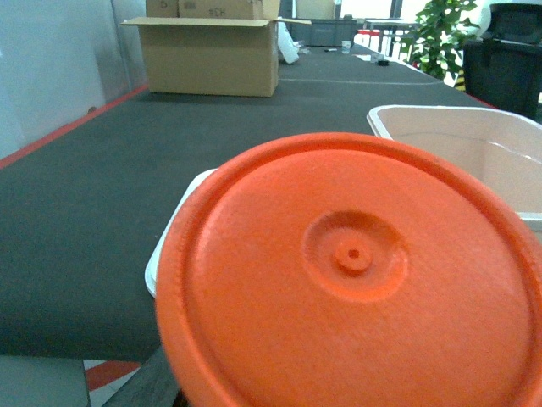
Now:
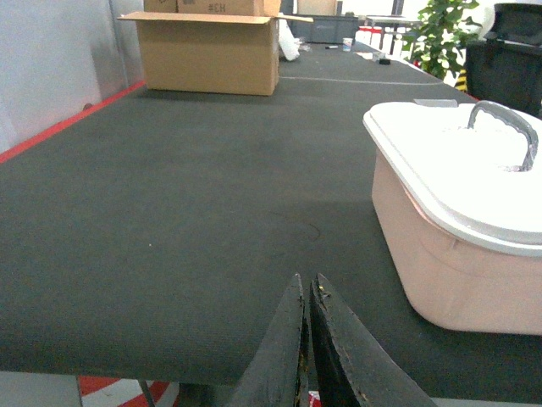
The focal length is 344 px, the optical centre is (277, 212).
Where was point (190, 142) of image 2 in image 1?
[193, 141]
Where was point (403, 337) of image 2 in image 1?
hidden
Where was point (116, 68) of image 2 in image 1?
[119, 72]
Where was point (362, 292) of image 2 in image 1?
hidden
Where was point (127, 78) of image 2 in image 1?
[130, 82]
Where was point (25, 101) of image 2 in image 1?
[33, 104]
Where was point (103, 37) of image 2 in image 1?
[107, 42]
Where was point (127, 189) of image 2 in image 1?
[132, 186]
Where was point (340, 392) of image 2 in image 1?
on the gripper
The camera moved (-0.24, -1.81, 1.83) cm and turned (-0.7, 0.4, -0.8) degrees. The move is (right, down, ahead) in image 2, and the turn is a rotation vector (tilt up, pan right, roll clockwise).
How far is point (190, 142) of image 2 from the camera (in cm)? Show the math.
Same point in image 1: (193, 141)
Lens distortion: small
With the camera's turn undone = (193, 141) rotated by (0.7, -0.4, 0.8) degrees = (191, 135)
Shift in y = 135 - 142 = -7 px, too small to triangulate
Depth ~ 81.0 cm
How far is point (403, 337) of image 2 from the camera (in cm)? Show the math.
Same point in image 1: hidden, so can't triangulate
Depth ~ 36.0 cm
